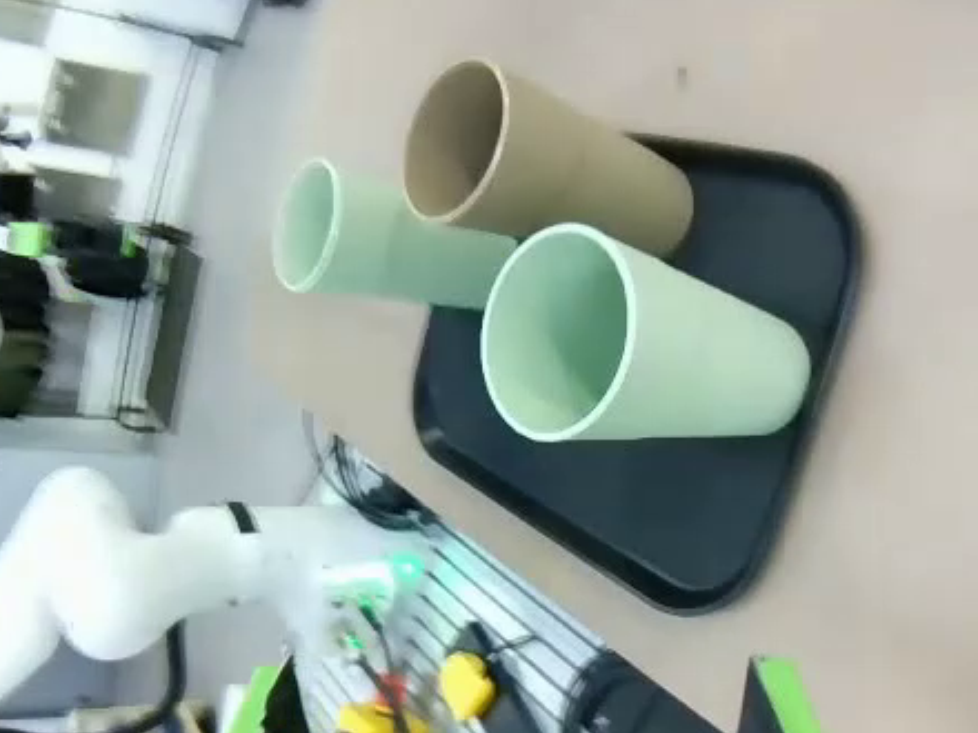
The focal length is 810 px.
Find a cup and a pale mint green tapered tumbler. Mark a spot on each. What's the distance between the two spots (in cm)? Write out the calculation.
Cup: pixel (507, 158), depth: about 34.9 cm
Pale mint green tapered tumbler: pixel (581, 325), depth: about 37.6 cm
Gap across the image: about 8.1 cm
Depth gap = 37.6 - 34.9 = 2.7 cm
Total distance = sqrt(gap across the image^2 + depth gap^2) = sqrt(8.1^2 + 2.7^2) = 8.5 cm
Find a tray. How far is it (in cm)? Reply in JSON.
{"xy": [674, 518], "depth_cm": 46.5}
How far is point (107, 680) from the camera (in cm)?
454.6
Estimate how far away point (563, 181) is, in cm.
37.7
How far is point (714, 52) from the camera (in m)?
0.443
